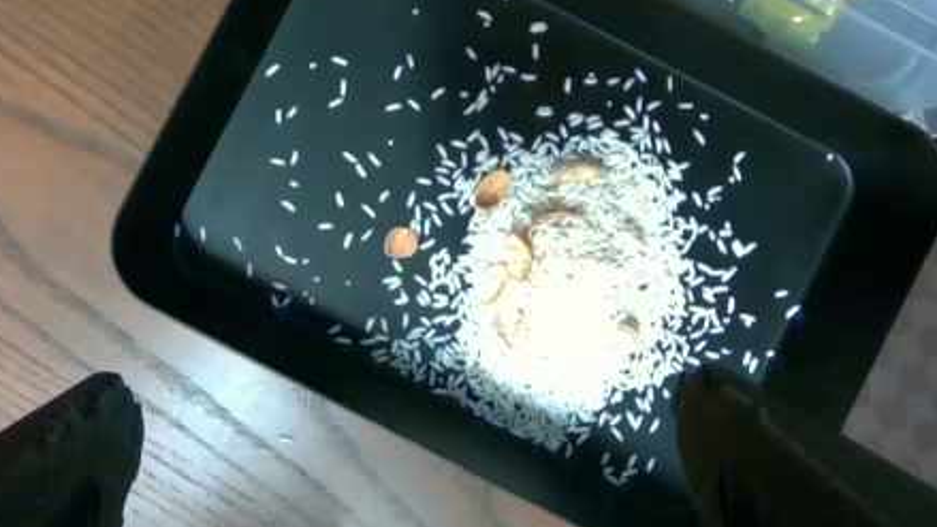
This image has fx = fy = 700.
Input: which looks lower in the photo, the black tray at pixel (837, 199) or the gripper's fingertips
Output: the gripper's fingertips
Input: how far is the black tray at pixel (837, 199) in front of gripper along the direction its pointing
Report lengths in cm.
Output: about 18.4 cm
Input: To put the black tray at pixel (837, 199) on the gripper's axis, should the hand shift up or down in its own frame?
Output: down
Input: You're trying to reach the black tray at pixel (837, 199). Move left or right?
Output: right
